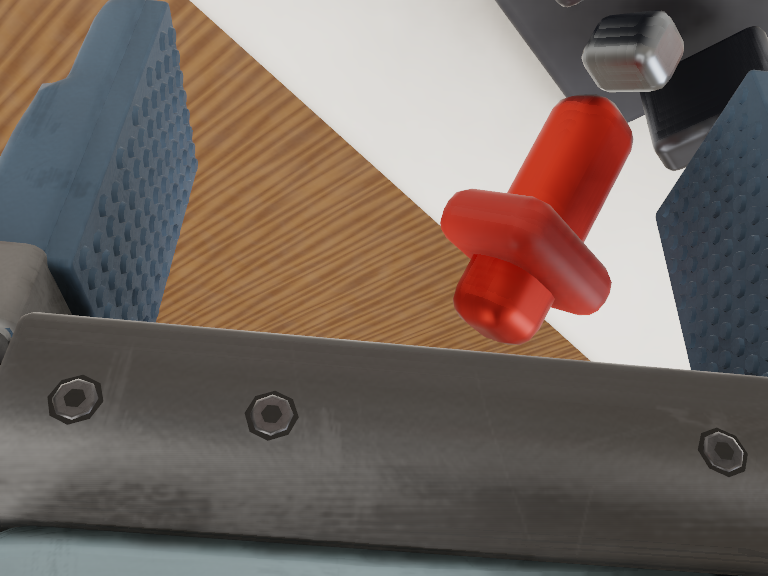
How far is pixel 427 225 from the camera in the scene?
4.628ft

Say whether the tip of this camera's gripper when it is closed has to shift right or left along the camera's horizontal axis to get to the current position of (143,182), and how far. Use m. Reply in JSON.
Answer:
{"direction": "left", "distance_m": 0.047}

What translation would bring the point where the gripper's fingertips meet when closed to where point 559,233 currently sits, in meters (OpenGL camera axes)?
(0.021, -0.020, 0.000)

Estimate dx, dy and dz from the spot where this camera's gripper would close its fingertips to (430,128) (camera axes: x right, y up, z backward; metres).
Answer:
(0.003, 0.020, -0.094)

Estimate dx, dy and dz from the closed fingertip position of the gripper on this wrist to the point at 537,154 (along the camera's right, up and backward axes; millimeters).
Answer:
(20, -3, -14)

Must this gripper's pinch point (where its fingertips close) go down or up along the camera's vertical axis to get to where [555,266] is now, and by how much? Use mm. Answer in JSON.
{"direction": "down", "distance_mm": 26}

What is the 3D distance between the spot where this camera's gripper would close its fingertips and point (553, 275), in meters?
0.035

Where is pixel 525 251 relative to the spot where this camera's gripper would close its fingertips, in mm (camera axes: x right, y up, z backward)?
(14, -24, 1)

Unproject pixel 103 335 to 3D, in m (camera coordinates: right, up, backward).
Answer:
(-0.027, -0.005, -0.067)

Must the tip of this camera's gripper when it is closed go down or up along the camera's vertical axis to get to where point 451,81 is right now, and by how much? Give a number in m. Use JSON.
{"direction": "up", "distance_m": 0.031}

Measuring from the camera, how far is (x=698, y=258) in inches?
4.94

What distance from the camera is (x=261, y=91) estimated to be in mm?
1147

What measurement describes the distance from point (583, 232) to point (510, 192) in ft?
0.055

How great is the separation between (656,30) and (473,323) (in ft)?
0.232

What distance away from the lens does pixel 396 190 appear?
1329mm

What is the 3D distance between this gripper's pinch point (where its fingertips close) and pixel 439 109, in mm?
91

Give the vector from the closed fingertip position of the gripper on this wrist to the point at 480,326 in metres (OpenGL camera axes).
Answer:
(0.007, -0.038, -0.009)

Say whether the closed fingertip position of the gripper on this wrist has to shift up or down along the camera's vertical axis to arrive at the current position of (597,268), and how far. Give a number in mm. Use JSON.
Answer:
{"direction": "down", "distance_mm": 27}

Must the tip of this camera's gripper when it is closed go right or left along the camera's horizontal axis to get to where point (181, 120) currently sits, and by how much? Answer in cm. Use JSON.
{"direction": "left", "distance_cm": 4.7}

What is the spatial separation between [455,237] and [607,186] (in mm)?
34
